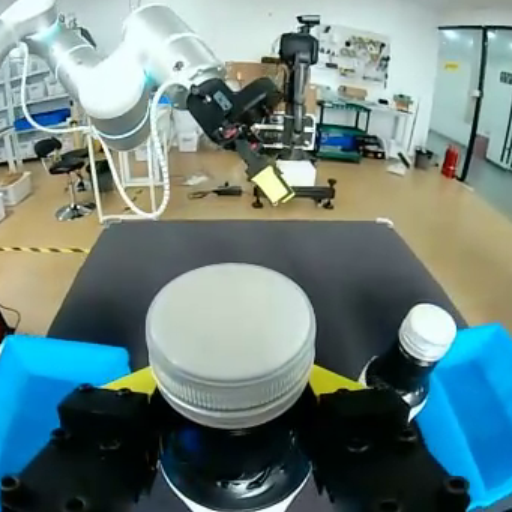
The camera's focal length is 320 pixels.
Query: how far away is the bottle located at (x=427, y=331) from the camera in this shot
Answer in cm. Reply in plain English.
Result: Looking through the camera, the bottle located at (x=427, y=331) is about 18.4 centimetres away.
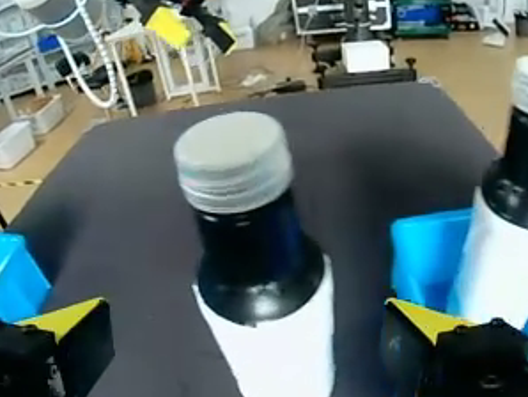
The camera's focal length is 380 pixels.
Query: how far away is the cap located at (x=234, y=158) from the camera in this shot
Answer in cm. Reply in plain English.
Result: Looking through the camera, the cap located at (x=234, y=158) is about 12.2 centimetres away.
